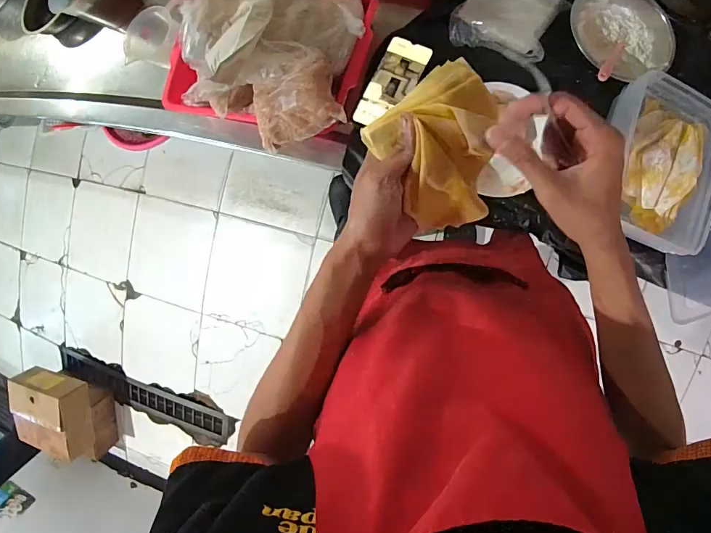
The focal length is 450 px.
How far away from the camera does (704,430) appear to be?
1.488 meters

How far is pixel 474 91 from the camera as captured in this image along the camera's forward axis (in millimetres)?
363

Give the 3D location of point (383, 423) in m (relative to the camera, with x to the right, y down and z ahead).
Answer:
(0.016, 0.103, 0.283)

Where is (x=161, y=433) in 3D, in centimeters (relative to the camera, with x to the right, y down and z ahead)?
(-91.0, 69.8, 178.4)

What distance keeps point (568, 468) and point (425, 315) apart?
0.621 feet

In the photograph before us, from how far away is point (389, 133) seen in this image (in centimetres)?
37.0

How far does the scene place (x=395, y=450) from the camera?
25.8cm

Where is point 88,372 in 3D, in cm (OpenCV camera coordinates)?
(-131.7, 44.0, 184.3)

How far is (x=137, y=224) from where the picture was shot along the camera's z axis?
1703mm

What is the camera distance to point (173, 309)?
5.625 feet

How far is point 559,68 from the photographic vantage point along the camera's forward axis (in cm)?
61.3

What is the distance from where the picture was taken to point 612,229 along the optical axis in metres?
0.312

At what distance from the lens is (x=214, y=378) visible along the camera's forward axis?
1.711 metres

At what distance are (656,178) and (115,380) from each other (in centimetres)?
209.5

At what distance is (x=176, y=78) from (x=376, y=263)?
47.2cm
